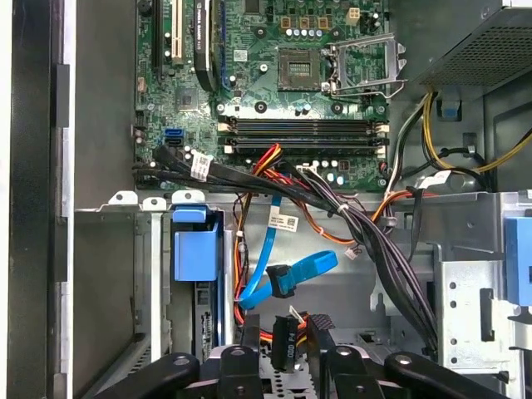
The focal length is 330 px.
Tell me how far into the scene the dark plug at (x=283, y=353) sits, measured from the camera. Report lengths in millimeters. Roughly 153 millimeters from the viewpoint.
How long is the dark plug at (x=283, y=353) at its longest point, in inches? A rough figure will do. close to 1 inch
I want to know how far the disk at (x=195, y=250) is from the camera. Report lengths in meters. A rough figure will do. 0.17 meters, roughly.
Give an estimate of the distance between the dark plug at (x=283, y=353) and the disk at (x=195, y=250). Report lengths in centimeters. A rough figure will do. 7 centimeters or so.
